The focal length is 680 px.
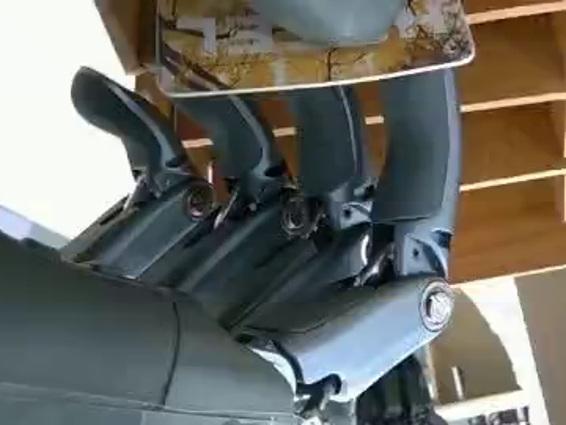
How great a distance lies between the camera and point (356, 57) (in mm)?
123

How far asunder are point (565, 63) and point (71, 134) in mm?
286

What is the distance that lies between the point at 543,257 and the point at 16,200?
1.172ft

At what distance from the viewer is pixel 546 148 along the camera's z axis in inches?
7.43

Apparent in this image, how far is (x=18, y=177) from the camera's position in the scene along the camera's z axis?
42.9 cm

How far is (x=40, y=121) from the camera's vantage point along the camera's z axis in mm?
368

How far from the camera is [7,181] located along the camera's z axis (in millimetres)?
433

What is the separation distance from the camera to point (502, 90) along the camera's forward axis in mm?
171

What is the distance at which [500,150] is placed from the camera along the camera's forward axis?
0.635ft

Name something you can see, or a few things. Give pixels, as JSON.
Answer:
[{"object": "yellow patterned card", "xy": [250, 65]}]

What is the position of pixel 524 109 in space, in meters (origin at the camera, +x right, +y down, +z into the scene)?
(0.073, -0.031, 0.195)

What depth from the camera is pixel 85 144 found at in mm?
396

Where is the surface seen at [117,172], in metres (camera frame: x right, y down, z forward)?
(-0.100, -0.026, 0.438)
